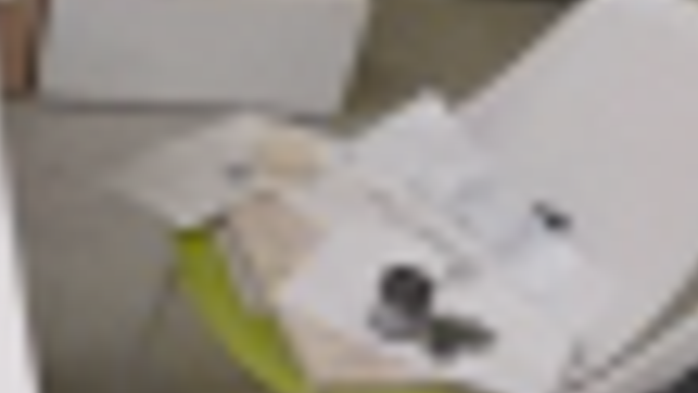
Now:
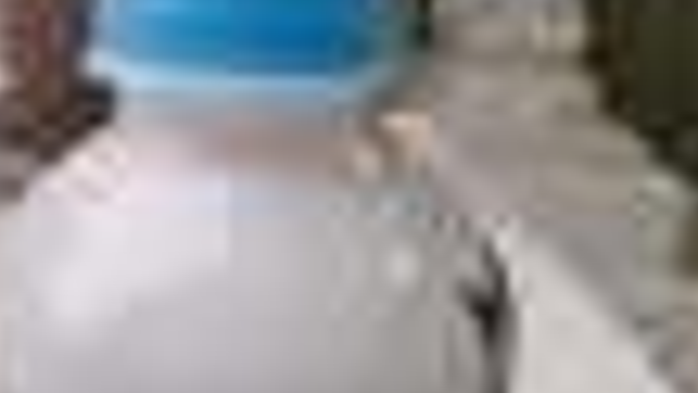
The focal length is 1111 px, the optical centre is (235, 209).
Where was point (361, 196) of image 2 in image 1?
out of view
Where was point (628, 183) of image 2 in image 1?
out of view
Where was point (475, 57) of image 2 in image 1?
out of view
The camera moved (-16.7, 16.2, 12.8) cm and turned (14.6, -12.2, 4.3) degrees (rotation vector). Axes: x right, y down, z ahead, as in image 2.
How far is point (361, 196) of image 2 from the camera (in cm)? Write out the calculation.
Match in image 1: out of view, so can't triangulate
Depth by eye ≈ 9.5 cm
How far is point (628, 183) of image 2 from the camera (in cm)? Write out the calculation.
Match in image 1: out of view, so can't triangulate
Depth by eye ≈ 228.2 cm
